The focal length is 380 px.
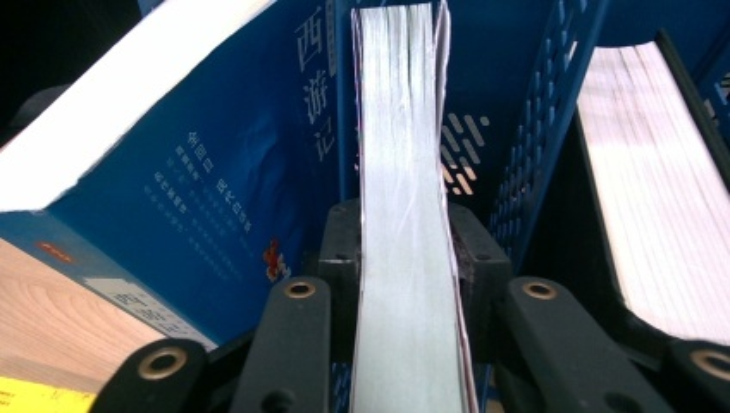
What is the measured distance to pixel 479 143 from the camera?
27.1cm

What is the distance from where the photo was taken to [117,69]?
4.86 inches

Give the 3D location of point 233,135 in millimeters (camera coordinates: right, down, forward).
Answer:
(-52, -28, 148)

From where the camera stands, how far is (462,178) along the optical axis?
0.303 meters

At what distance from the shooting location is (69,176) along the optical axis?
3.63 inches

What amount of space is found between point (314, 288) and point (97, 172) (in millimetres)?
69

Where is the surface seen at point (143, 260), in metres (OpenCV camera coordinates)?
(-0.067, 0.017, 0.114)

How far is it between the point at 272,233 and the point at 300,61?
8.6cm

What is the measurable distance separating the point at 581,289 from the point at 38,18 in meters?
1.737

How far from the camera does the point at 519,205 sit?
7.42 inches

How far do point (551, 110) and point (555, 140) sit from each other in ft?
0.077

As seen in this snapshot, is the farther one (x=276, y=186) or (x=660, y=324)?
(x=276, y=186)

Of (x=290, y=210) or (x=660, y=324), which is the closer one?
(x=660, y=324)

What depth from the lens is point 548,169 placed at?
0.456 feet

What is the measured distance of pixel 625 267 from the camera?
0.335 ft

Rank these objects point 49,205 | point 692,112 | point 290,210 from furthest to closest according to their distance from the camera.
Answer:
point 290,210, point 692,112, point 49,205

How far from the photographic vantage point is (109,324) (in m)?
0.333
